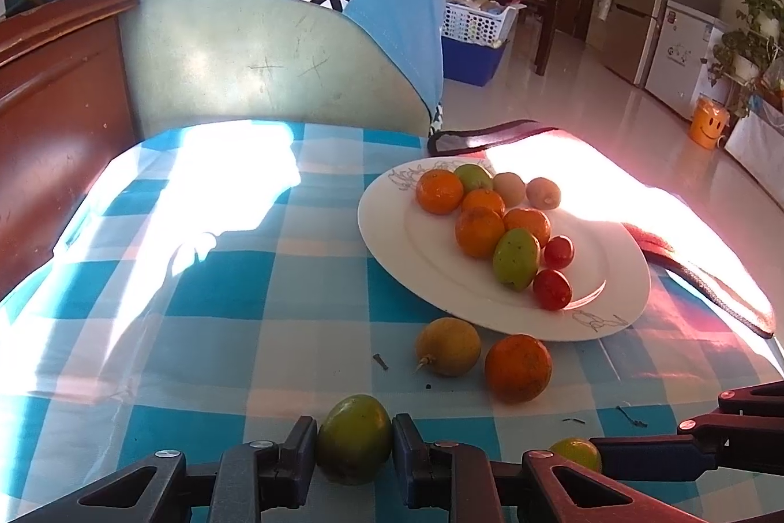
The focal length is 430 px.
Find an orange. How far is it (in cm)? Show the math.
Position in the image: (518, 365)
Endpoints: (512, 335), (525, 401)
Size in pixels = √((525 - 512)² + (401 - 335)²) = 67 px
Real size ≈ 3.1 cm
Depth = focal length × real size / size in pixels = 430 × 3.1 / 67 = 19.9 cm
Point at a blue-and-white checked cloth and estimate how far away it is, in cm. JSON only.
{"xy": [211, 299], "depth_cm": 23.1}
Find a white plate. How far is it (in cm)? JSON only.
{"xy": [413, 245], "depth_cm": 26.0}
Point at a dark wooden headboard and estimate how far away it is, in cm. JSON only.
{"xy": [9, 135], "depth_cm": 19.5}
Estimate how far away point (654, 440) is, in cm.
12.8
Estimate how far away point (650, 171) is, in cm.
123.5
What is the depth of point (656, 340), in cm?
22.6
